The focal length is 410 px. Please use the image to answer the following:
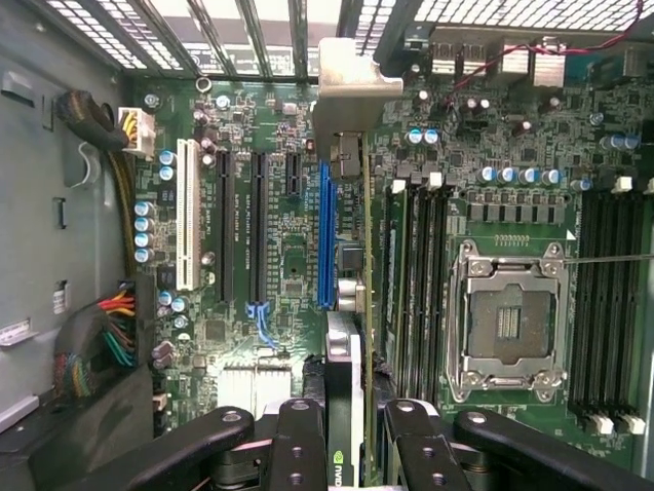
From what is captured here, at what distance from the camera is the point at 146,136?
221 mm

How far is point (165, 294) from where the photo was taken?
23.7cm

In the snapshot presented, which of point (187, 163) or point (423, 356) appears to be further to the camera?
point (423, 356)

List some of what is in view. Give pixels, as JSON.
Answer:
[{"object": "gpu", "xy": [345, 338]}]

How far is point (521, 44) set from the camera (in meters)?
0.217

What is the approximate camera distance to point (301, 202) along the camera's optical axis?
0.803 feet

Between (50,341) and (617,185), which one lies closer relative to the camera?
(50,341)

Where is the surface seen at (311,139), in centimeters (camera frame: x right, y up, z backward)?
(-0.9, 6.4, -24.3)

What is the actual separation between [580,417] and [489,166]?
170 mm

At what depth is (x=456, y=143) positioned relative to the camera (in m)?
0.247

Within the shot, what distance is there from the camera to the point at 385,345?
24.9 centimetres

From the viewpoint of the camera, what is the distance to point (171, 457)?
0.081 meters

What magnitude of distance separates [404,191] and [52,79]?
0.173 m

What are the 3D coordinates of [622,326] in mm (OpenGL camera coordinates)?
(188, -51, -253)

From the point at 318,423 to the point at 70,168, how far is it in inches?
6.71

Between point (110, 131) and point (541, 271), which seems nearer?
point (110, 131)

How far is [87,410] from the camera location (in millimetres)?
164

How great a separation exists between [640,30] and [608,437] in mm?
244
